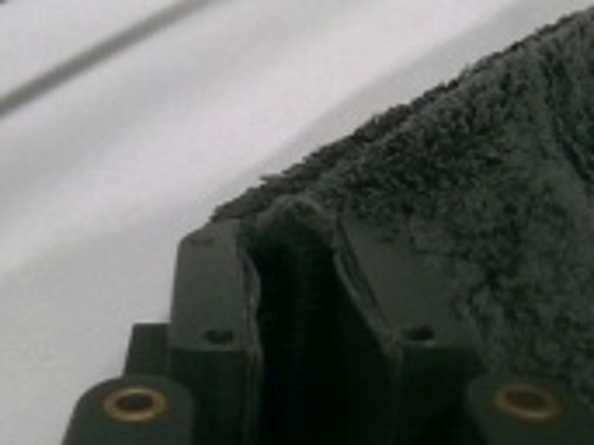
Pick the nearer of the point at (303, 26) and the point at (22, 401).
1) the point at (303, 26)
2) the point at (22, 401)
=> 2
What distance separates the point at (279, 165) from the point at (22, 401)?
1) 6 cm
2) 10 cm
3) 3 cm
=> 1
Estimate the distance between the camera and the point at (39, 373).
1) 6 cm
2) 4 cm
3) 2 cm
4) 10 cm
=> 4
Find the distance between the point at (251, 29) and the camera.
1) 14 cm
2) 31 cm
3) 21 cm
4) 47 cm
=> 1
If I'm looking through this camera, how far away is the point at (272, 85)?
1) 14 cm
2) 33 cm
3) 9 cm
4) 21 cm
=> 1
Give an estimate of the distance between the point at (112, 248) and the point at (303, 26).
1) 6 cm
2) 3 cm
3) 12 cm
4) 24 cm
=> 1
